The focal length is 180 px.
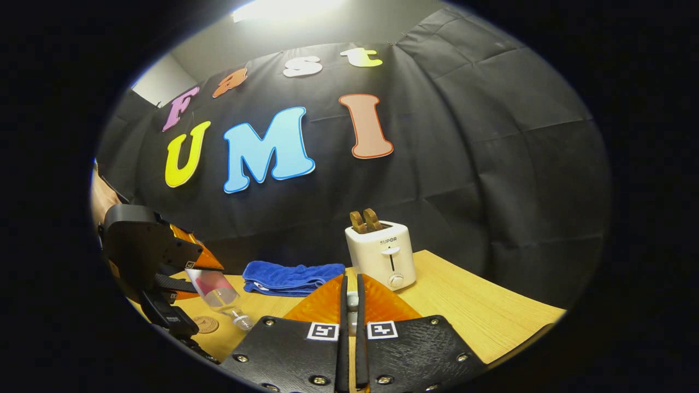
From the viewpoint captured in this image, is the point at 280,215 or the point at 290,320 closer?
the point at 290,320

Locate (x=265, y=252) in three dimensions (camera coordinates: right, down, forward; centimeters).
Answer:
(-30.3, 20.5, 53.8)

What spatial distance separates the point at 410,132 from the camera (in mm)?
606

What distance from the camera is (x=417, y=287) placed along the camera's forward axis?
0.34 meters

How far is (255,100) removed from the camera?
21.84 inches

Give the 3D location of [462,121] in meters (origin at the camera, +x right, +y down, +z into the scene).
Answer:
(0.399, -0.324, 0.457)

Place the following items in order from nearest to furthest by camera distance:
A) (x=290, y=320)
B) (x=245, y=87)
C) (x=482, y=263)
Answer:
(x=290, y=320) → (x=482, y=263) → (x=245, y=87)

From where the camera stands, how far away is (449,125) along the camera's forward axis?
0.51 m

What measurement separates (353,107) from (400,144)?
0.841 ft

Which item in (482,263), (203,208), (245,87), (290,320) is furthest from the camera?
(245,87)

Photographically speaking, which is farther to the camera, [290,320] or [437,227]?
[437,227]

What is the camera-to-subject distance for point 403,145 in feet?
2.01

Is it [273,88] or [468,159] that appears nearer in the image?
[468,159]

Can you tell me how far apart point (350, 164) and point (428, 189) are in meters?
0.30

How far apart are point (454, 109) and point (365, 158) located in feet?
1.37

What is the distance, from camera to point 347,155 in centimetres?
58.4

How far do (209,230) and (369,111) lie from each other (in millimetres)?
834

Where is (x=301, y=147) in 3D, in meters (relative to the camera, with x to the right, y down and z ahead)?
(-0.171, -0.215, 0.557)

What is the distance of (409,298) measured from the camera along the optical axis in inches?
11.86

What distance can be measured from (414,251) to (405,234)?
0.30 meters

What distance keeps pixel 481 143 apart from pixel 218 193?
94.6 cm

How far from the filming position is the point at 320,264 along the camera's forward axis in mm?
564

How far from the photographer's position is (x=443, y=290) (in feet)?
0.96
